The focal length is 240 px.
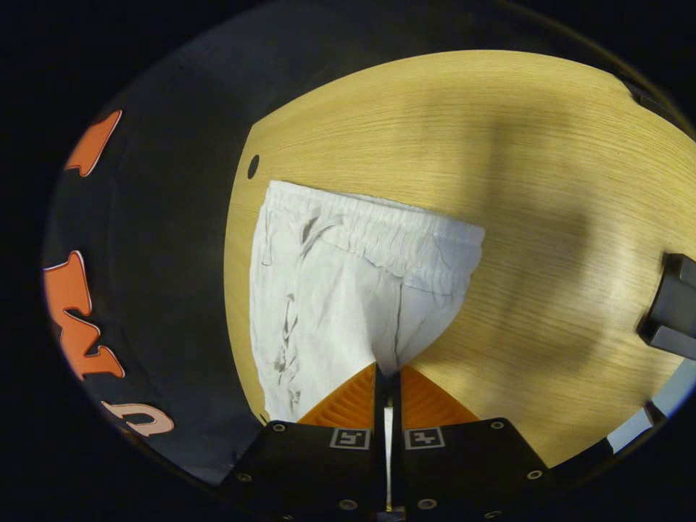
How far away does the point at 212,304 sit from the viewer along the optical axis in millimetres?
590

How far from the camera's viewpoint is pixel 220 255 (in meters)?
0.571

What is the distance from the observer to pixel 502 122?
104mm

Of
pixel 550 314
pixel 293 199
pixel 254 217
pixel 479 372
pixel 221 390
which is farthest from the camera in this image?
pixel 221 390

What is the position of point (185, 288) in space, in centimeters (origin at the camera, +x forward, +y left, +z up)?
(52.6, 45.5, -8.1)

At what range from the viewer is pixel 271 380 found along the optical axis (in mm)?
362

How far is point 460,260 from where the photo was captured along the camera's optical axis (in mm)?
133

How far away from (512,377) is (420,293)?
95mm

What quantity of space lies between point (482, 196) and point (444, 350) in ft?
0.403

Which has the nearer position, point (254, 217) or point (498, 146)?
point (498, 146)

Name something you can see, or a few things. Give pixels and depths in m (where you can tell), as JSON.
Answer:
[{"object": "trousers", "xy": [331, 290], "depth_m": 0.210}, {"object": "dark block", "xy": [679, 307]}, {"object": "elastic waist", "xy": [389, 232], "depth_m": 0.167}, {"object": "table", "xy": [534, 181], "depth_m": 0.096}]

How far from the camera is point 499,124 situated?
0.106m

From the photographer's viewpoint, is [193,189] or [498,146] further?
[193,189]

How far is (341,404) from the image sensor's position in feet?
0.299

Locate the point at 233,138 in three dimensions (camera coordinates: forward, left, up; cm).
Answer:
(47.4, 31.6, 36.0)

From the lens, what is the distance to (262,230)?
32.8 cm

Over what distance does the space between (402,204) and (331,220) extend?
73 millimetres

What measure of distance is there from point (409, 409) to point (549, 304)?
0.101 meters
